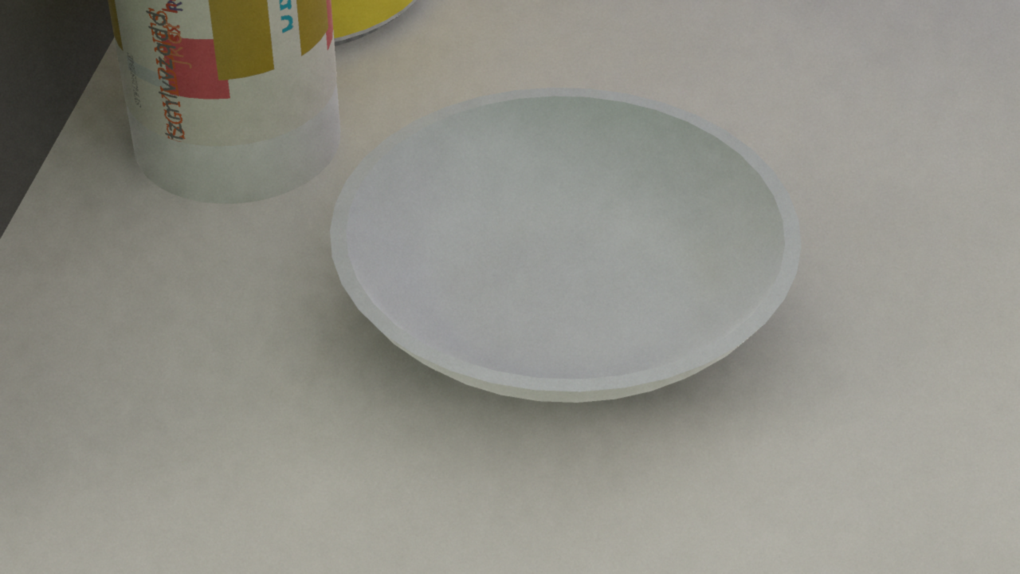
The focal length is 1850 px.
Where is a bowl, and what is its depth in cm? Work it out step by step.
Position in the image: (565, 242)
Endpoints: (331, 245), (801, 245)
Apparent size = 801 - 331 = 470 px
True size ≈ 8.7 cm
Depth = focal length * true size / apparent size = 1850 * 8.7 / 470 = 34.2 cm
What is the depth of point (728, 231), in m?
0.36
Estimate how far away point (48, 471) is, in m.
0.33
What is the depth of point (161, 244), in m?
0.37
